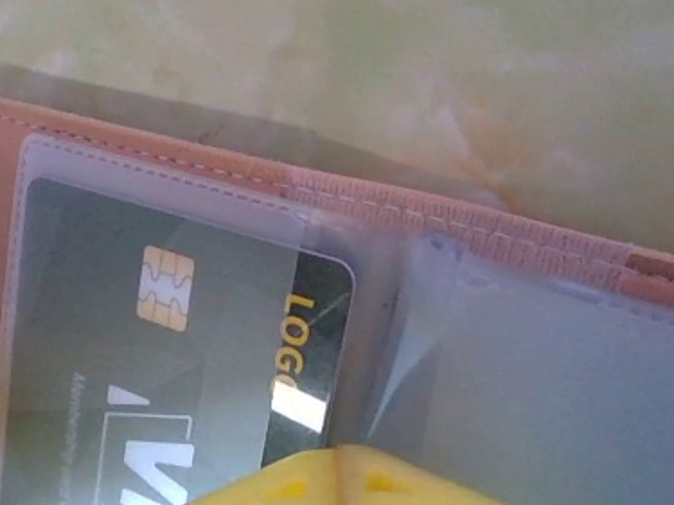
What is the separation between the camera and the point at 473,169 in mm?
91

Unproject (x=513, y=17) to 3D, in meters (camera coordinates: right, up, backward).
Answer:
(0.022, 0.029, -0.086)

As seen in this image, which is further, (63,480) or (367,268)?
(63,480)

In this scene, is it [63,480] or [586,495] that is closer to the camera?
[586,495]

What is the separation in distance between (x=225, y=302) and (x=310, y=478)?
0.087 feet

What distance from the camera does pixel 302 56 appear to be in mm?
96

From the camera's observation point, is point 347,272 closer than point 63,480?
Yes

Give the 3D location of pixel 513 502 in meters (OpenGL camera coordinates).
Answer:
(0.022, -0.032, -0.092)

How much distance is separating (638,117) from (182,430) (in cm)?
7.5

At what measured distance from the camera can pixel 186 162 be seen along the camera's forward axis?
0.10m

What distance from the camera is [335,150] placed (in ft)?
0.32

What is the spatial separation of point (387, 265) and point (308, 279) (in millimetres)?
10

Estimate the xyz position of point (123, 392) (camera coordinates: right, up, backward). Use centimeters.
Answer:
(-3.2, -2.1, -10.6)

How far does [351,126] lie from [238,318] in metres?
0.03

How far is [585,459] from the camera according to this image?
0.09m

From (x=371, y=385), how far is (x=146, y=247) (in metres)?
0.04

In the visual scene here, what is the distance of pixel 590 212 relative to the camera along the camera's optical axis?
0.286 ft

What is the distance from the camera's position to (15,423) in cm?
11.6

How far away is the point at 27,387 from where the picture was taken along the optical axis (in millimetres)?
114

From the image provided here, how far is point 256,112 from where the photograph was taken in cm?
10.0

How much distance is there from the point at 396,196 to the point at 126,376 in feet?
0.16
